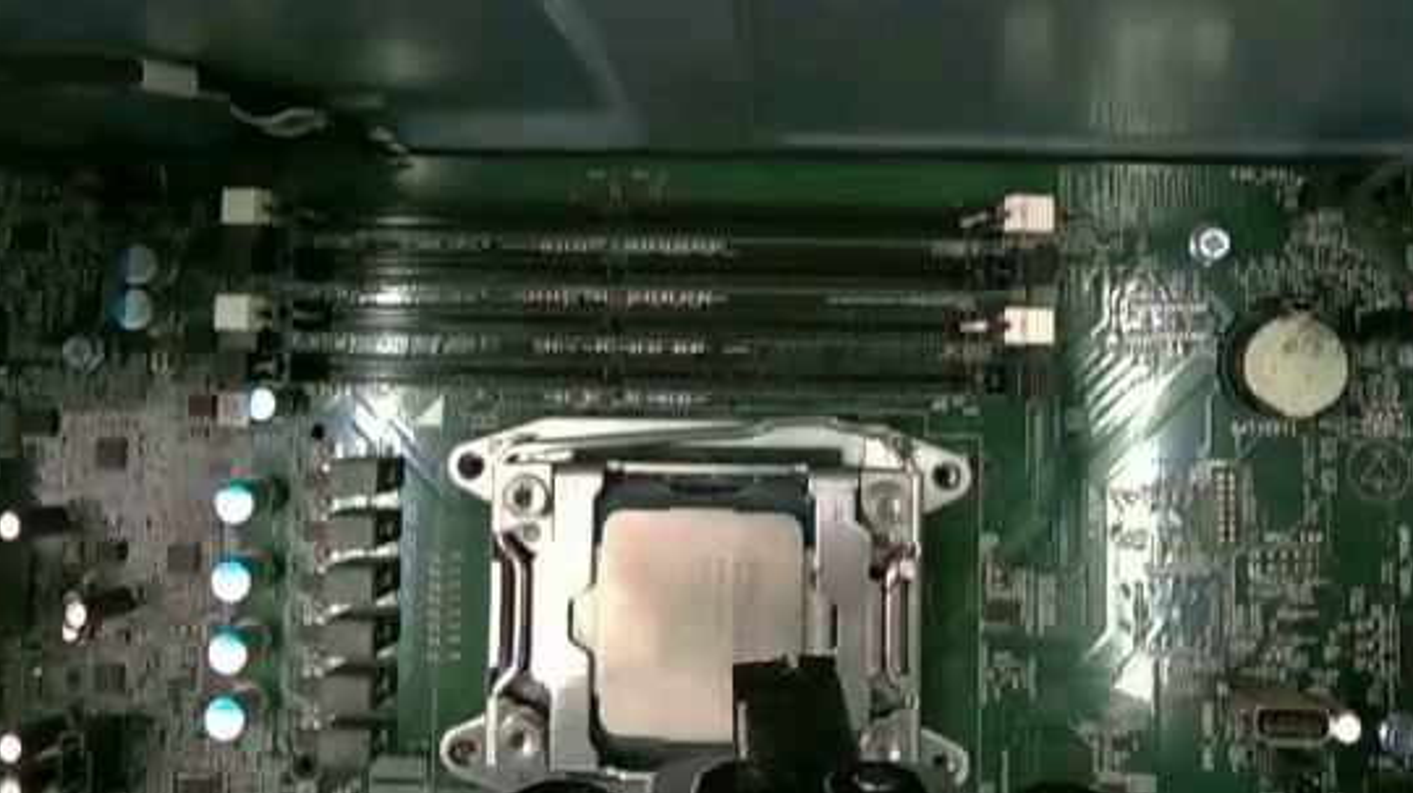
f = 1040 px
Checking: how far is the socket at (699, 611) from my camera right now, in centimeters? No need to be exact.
The camera is 20cm from the socket at (699, 611).
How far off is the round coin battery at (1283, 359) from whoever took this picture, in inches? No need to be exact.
Maybe 8in.
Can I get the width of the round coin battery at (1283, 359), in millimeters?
I'd say 24mm.
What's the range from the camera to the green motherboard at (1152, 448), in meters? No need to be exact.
Roughly 0.20m from the viewpoint.
